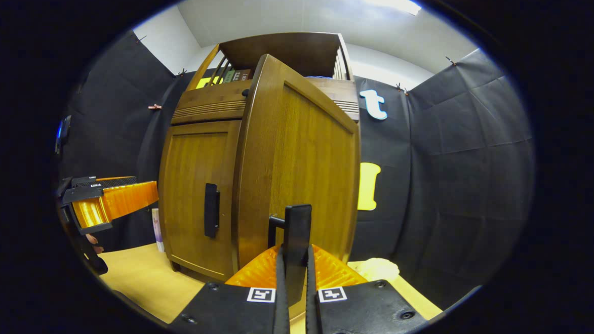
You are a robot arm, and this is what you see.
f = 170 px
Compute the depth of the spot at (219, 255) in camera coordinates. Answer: About 32.7cm.
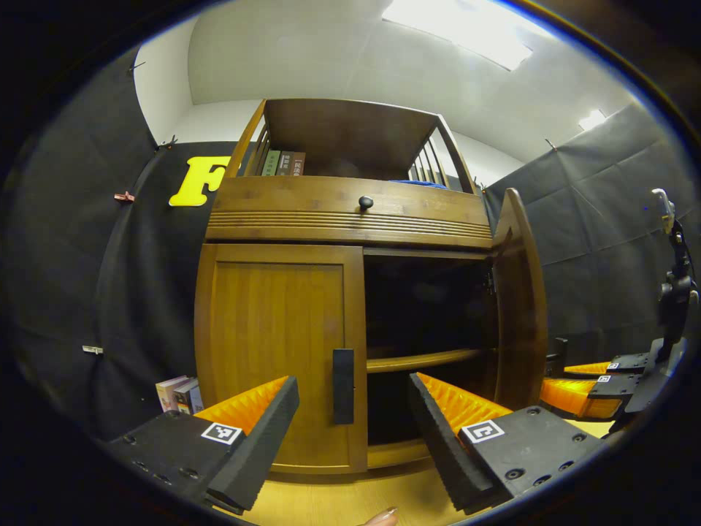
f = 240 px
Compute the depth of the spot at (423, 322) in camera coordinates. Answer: About 70.1cm.
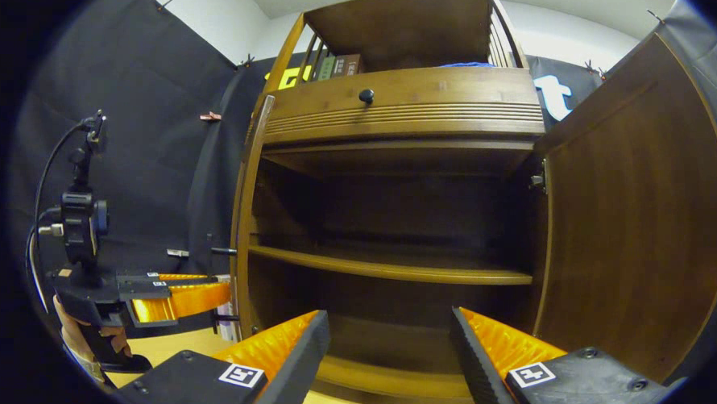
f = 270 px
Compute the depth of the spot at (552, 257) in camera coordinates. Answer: About 25.2cm.
